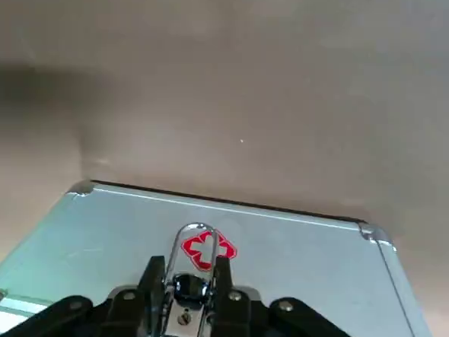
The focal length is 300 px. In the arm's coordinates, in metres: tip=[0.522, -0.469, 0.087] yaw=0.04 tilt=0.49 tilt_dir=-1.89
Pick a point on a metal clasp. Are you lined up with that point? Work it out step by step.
Metal clasp: pixel (184, 288)
Spot straight below the gripper: (191, 272)
Gap right in the picture ≈ 0.000 m
Gap up in the picture ≈ 0.004 m
Picture right, in the arm's axes = (cos(yaw), sin(yaw)) = (cos(0.04), sin(0.04)) = (0.999, 0.040)
Picture up, in the arm's axes = (-sin(yaw), cos(yaw)) = (-0.040, 0.999)
Move = gap right × picture right + gap up × picture up = 0.000 × (0.999, 0.040) + 0.004 × (-0.040, 0.999) = (0.000, 0.004) m
Target = tip + move = (0.522, -0.469) + (0.000, 0.004) = (0.522, -0.465) m
Distance to move = √(0.000² + 0.004²) = 0.004 m
Lined up (within 0.02 m)? 0.004 < 0.02, so yes
